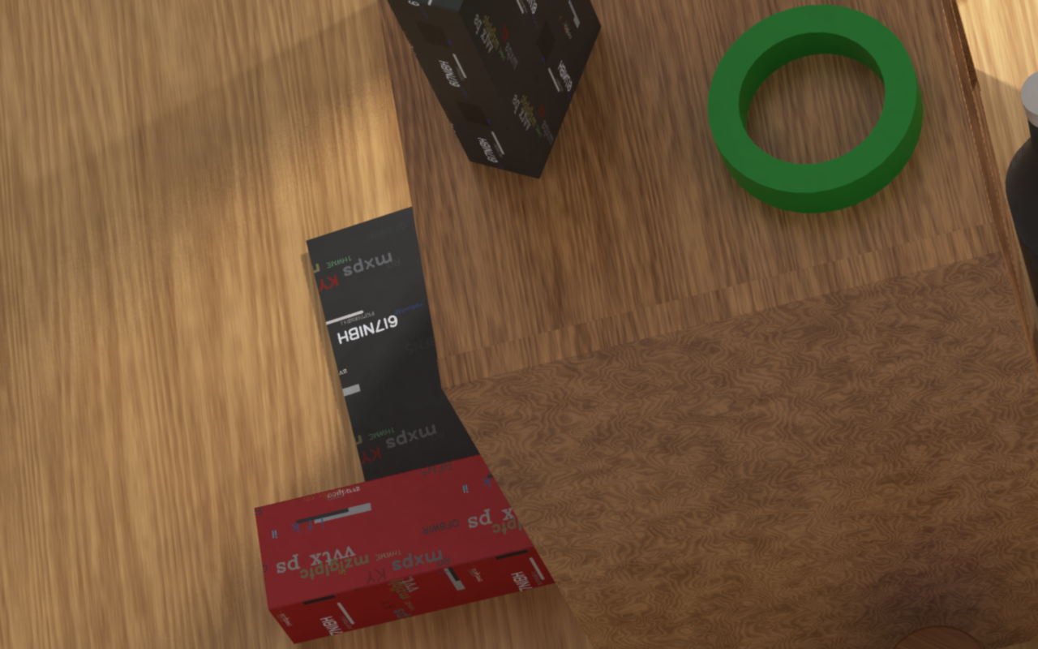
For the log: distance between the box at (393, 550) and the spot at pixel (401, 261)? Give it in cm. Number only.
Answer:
23
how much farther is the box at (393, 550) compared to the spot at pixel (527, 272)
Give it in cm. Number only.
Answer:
47
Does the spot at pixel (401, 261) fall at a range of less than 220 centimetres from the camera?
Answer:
no
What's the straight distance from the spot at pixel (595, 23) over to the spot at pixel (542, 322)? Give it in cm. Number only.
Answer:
17
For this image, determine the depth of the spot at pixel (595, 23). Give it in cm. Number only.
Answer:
234
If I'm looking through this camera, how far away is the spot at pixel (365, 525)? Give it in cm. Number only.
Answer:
278
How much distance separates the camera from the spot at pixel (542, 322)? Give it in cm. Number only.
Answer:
229
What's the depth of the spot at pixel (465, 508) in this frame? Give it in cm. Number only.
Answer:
277
